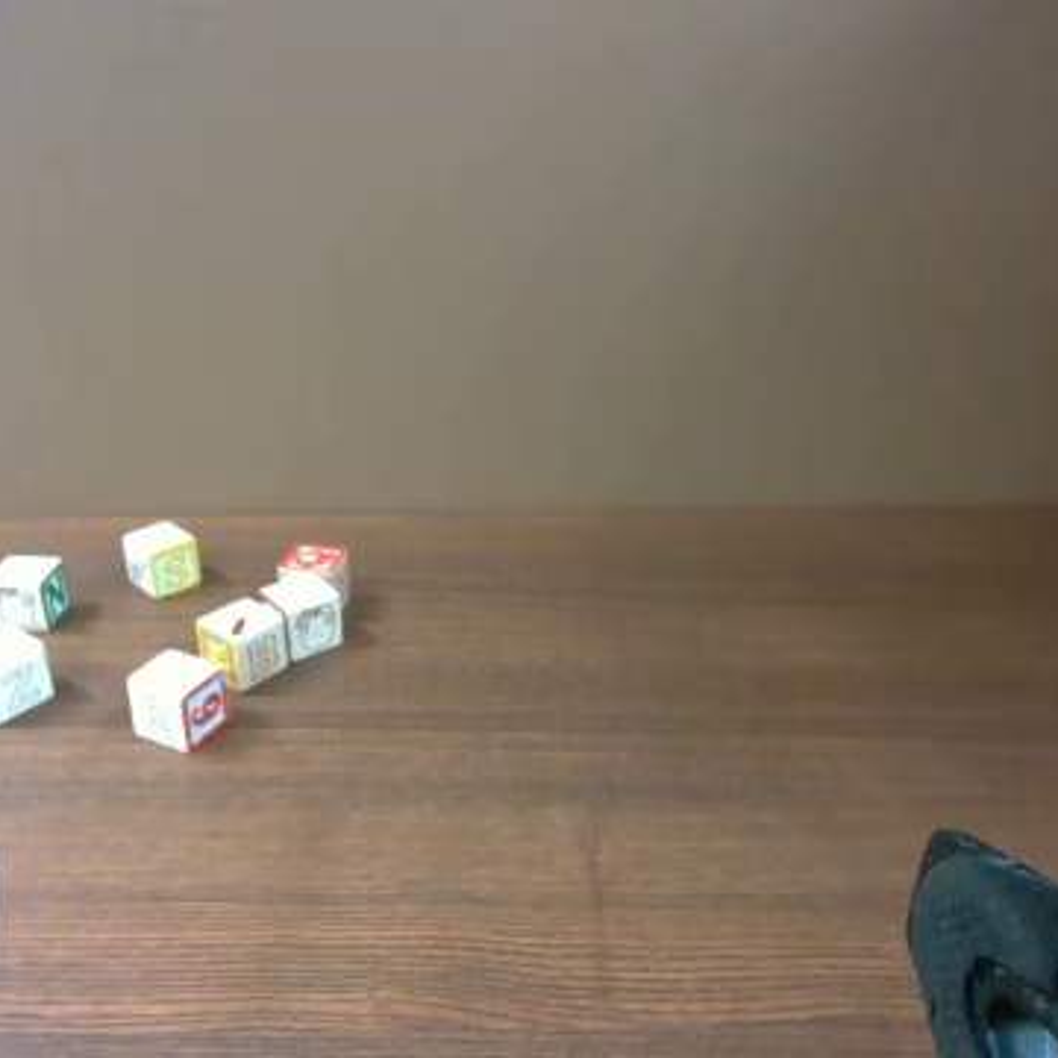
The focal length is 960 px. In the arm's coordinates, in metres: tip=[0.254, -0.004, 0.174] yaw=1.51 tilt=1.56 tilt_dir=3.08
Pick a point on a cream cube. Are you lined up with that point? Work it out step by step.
Cream cube: pixel (1, 662)
Spot straight below the gripper: below the image
Error right in the image ≈ -0.204 m
Error up in the image ≈ 0.286 m
Image right, in the arm's axes = (cos(yaw), sin(yaw)) = (cos(1.51), sin(1.51)) = (0.061, 0.998)
Image up, in the arm's axes = (-sin(yaw), cos(yaw)) = (-0.998, 0.061)
Move = error right × image right + error up × image up = -0.204 × (0.061, 0.998) + 0.286 × (-0.998, 0.061) = (-0.298, -0.186) m
Goal = tip + move = (0.254, -0.004) + (-0.298, -0.186) = (-0.044, -0.190) m
Distance to move = √((-0.298)² + (-0.186)²) = 0.351 m
Lined up (within 0.02 m)? 0.351 ≥ 0.02, so no
